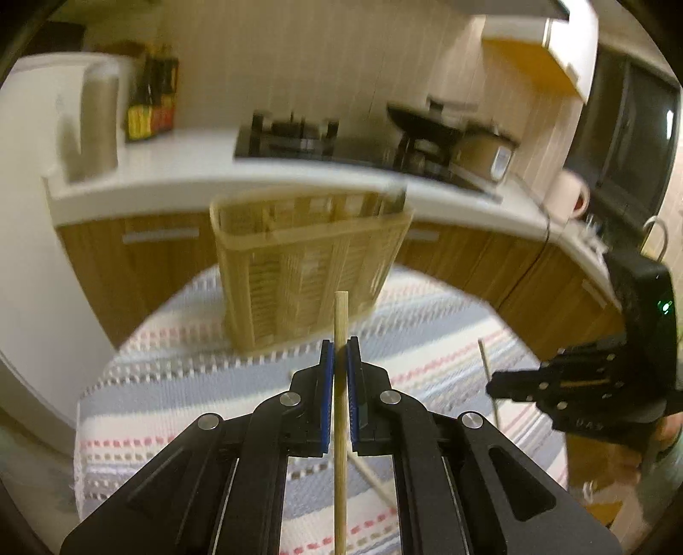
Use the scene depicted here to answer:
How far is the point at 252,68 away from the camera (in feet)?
1.997

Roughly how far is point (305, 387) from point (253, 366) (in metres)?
0.185

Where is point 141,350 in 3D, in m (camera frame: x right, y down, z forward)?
(-0.221, 0.074, 0.222)

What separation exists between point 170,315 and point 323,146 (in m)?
0.502

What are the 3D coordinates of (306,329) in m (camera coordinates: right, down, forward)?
(-0.037, 0.048, 0.272)

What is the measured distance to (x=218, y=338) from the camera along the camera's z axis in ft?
0.865

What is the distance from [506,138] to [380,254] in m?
0.962

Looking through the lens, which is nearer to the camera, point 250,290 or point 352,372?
point 352,372

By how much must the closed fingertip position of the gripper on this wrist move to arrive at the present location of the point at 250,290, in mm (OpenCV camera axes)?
(-70, -30, 66)

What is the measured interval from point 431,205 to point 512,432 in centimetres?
41.3

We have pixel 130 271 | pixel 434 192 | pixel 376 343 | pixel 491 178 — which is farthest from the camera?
pixel 491 178

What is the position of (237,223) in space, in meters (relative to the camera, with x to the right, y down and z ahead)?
(-0.093, -0.054, 0.220)

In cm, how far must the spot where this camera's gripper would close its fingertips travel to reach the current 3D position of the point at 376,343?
18.3

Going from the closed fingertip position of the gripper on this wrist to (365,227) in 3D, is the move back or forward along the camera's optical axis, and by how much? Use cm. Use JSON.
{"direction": "forward", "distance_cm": 8.4}

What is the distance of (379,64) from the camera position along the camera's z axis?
0.710 meters

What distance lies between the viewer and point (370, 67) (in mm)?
714

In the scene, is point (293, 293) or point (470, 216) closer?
point (293, 293)

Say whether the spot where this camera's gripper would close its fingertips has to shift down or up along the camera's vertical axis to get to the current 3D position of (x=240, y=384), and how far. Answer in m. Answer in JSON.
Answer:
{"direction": "down", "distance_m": 0.065}

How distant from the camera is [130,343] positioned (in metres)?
0.222

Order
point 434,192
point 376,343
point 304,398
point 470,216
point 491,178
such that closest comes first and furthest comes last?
point 304,398 < point 376,343 < point 434,192 < point 470,216 < point 491,178

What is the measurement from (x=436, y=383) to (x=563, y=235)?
0.925 m

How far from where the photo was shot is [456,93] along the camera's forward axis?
0.851 meters

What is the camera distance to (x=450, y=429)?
0.227 feet

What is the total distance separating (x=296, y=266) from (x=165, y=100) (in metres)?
0.716

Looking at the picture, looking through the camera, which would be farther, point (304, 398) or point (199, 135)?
point (199, 135)

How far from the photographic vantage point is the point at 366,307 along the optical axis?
0.320 meters

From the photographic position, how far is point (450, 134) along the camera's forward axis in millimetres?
602
